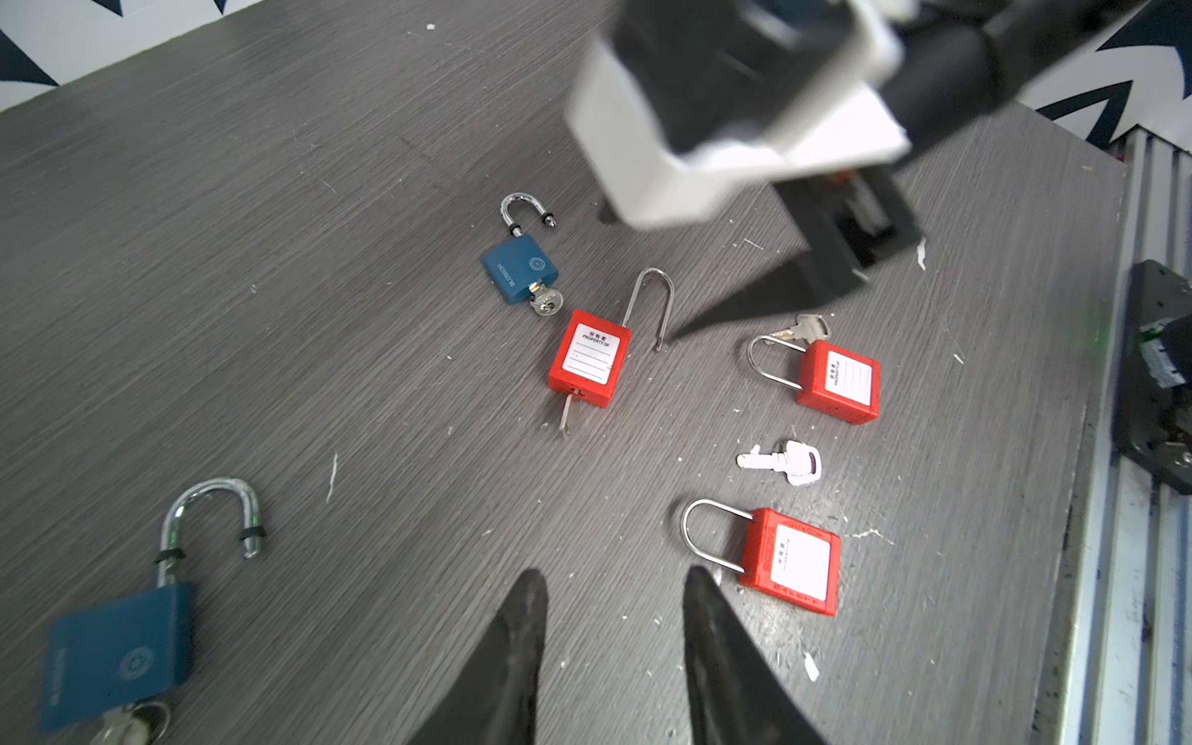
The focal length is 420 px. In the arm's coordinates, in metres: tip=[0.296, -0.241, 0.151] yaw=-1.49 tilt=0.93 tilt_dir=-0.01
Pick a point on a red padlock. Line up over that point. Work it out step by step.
Red padlock: pixel (788, 565)
Spot straight below the gripper: (576, 583)
Error right in the picture ≈ 0.110 m
Error up in the picture ≈ 0.007 m
Picture right, in the arm's axes = (cos(yaw), sin(yaw)) = (cos(-1.49), sin(-1.49)) = (0.081, -0.997)
Picture up, in the arm's axes = (-sin(yaw), cos(yaw)) = (0.997, 0.081)
Move = error right × picture right + error up × picture up = 0.110 × (0.081, -0.997) + 0.007 × (0.997, 0.081) = (0.016, -0.109) m
New position = tip + move = (0.296, -0.241) + (0.016, -0.109) = (0.312, -0.350) m
Distance to move = √(0.016² + (-0.109)²) = 0.110 m
Lined up already (within 0.02 m)? 0.110 ≥ 0.02, so no
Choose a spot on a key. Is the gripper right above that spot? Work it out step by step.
Key: pixel (796, 461)
Spot straight below the gripper: (576, 583)
Error right in the picture ≈ 0.134 m
Error up in the picture ≈ 0.061 m
Picture right, in the arm's axes = (cos(yaw), sin(yaw)) = (cos(-1.49), sin(-1.49)) = (0.081, -0.997)
Picture up, in the arm's axes = (-sin(yaw), cos(yaw)) = (0.997, 0.081)
Move = error right × picture right + error up × picture up = 0.134 × (0.081, -0.997) + 0.061 × (0.997, 0.081) = (0.072, -0.129) m
New position = tip + move = (0.296, -0.241) + (0.072, -0.129) = (0.368, -0.370) m
Distance to move = √(0.072² + (-0.129)²) = 0.148 m
Lined up (within 0.02 m)? 0.148 ≥ 0.02, so no
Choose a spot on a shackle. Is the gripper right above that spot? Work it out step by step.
Shackle: pixel (221, 485)
Spot straight below the gripper: (576, 583)
Error right in the picture ≈ -0.179 m
Error up in the picture ≈ 0.044 m
Picture right, in the arm's axes = (cos(yaw), sin(yaw)) = (cos(-1.49), sin(-1.49)) = (0.081, -0.997)
Picture up, in the arm's axes = (-sin(yaw), cos(yaw)) = (0.997, 0.081)
Move = error right × picture right + error up × picture up = -0.179 × (0.081, -0.997) + 0.044 × (0.997, 0.081) = (0.029, 0.182) m
New position = tip + move = (0.296, -0.241) + (0.029, 0.182) = (0.325, -0.059) m
Distance to move = √(0.029² + 0.182²) = 0.184 m
Lined up (within 0.02 m)? 0.184 ≥ 0.02, so no
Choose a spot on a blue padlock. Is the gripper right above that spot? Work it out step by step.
Blue padlock: pixel (118, 658)
Spot straight below the gripper: (576, 583)
Error right in the picture ≈ -0.188 m
Error up in the picture ≈ -0.022 m
Picture right, in the arm's axes = (cos(yaw), sin(yaw)) = (cos(-1.49), sin(-1.49)) = (0.081, -0.997)
Picture up, in the arm's axes = (-sin(yaw), cos(yaw)) = (0.997, 0.081)
Move = error right × picture right + error up × picture up = -0.188 × (0.081, -0.997) + (-0.022) × (0.997, 0.081) = (-0.037, 0.186) m
New position = tip + move = (0.296, -0.241) + (-0.037, 0.186) = (0.259, -0.055) m
Distance to move = √((-0.037)² + 0.186²) = 0.190 m
Lined up (within 0.02 m)? 0.190 ≥ 0.02, so no
